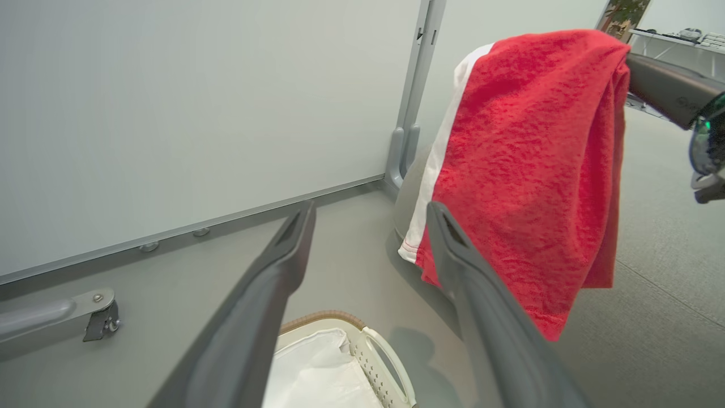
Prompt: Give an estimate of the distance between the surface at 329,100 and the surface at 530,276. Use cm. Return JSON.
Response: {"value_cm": 58.0}

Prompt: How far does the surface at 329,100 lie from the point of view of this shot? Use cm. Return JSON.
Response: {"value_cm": 65.7}

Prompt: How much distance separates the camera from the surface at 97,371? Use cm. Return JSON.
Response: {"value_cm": 43.4}

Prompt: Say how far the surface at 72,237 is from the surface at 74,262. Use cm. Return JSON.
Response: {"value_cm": 6.4}

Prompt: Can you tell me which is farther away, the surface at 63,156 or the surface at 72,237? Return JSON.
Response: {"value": "surface at 72,237"}

